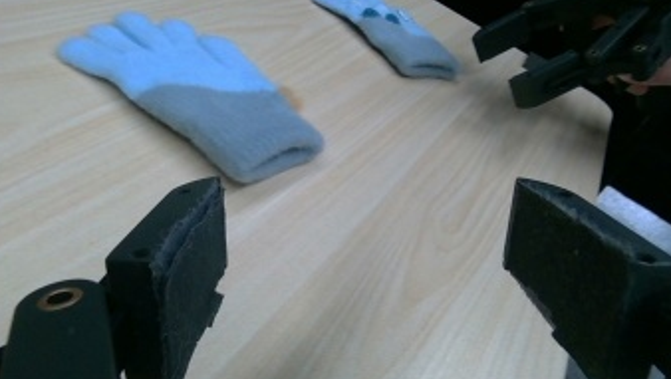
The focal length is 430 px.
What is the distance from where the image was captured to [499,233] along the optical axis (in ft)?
0.745

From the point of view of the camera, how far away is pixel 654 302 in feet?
0.222

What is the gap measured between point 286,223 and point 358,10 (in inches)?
8.70

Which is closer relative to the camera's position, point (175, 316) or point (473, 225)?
point (175, 316)

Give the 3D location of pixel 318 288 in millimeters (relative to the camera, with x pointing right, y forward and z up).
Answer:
(-7, 168, -38)

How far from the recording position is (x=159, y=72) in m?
0.208

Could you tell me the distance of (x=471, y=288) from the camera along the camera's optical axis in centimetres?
19.4

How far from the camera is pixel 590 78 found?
256mm

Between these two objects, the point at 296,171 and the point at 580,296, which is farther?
the point at 296,171

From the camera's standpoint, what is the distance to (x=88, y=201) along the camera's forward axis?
0.161 metres

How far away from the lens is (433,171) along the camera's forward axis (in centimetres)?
24.5

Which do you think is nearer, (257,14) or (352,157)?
(352,157)

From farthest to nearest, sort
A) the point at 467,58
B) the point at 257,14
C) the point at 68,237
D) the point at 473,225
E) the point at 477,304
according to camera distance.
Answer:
1. the point at 467,58
2. the point at 257,14
3. the point at 473,225
4. the point at 477,304
5. the point at 68,237

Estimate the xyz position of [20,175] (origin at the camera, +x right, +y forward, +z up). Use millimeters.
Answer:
(-118, 158, 5)

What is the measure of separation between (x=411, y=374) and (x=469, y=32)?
358 millimetres

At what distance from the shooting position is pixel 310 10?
336 mm

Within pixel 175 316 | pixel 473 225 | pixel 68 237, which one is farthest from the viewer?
pixel 473 225

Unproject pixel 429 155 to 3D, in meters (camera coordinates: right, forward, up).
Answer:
(0.056, 0.255, 0.020)

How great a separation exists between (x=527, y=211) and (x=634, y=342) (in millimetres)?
31

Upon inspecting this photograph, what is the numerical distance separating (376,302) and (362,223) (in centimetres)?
4.0

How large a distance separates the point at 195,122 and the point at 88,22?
11.0 centimetres

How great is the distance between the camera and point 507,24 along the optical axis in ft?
1.020

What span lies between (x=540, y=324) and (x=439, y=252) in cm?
5.3
